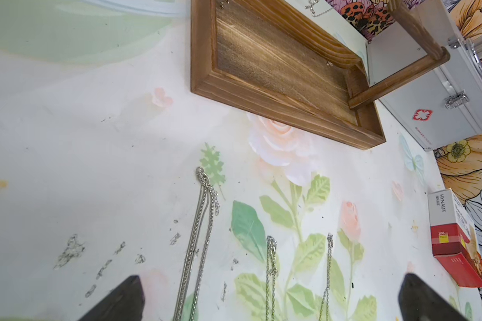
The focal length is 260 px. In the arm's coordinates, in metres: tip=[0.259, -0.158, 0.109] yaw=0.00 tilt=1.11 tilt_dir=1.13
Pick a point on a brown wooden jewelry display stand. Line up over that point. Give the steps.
Brown wooden jewelry display stand: pixel (268, 64)
Spot straight below the gripper: (165, 290)
Offset right in the picture ~ 0.086 m
Offset up in the picture ~ 0.234 m
Picture right, in the arm's axes = (cos(yaw), sin(yaw)) = (cos(0.00), sin(0.00)) = (1.000, 0.000)
Picture up, in the arm's axes = (-sin(yaw), cos(yaw)) = (0.000, 1.000)
Move = offset right * picture right + offset up * picture up = 0.086 * (1.000, 0.000) + 0.234 * (0.000, 1.000) = (0.086, 0.234) m
Goal = tip + move = (0.259, -0.158) + (0.086, 0.234) = (0.345, 0.076) m
Length of the move = sqrt(0.086**2 + 0.234**2) = 0.249 m
Already lined up (within 0.02 m)? 0.249 >= 0.02, so no
